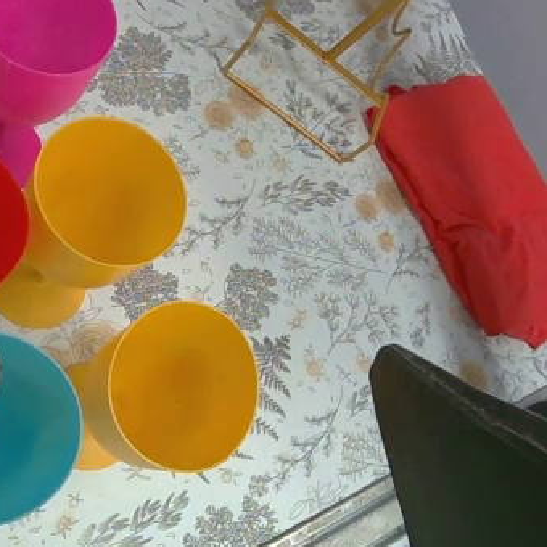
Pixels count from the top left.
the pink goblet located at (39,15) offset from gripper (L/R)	left by 9.0 centimeters
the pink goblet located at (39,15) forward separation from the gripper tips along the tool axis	28.9 centimeters
